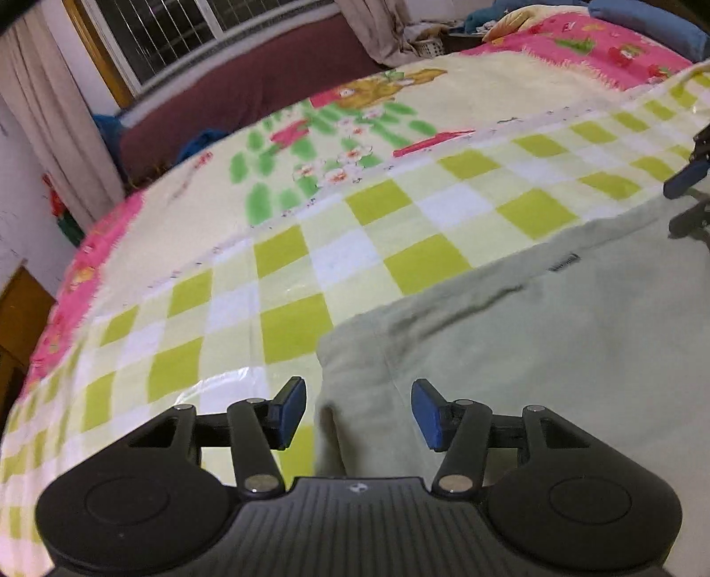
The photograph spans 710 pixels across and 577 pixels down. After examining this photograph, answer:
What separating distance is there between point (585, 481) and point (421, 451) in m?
0.105

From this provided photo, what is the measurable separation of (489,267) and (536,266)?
0.035 m

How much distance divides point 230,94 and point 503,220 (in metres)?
1.826

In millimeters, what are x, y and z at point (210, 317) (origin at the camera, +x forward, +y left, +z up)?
(280, 132, -10)

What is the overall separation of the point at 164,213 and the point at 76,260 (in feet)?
1.418

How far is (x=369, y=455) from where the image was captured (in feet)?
0.507

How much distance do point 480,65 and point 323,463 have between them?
0.827 m

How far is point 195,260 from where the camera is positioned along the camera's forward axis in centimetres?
37.0

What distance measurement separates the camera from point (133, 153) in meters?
1.475

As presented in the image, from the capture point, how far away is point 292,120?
68.9 cm

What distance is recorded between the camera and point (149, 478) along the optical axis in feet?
0.177

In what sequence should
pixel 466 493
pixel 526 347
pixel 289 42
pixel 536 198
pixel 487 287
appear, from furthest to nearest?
1. pixel 289 42
2. pixel 536 198
3. pixel 487 287
4. pixel 526 347
5. pixel 466 493

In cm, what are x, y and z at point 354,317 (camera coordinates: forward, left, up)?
(21.8, 0.2, -0.7)

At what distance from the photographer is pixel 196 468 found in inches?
2.39

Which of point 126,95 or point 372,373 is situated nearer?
point 372,373

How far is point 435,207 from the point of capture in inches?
11.22

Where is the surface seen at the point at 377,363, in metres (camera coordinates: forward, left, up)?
(0.188, -0.012, -0.032)

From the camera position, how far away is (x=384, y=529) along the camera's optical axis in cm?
4.8

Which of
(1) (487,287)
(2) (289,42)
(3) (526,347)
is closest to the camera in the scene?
(3) (526,347)

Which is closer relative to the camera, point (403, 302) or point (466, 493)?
point (466, 493)

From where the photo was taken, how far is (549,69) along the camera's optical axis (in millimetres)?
472

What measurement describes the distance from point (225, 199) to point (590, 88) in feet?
2.252

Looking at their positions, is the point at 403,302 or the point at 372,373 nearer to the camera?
the point at 372,373
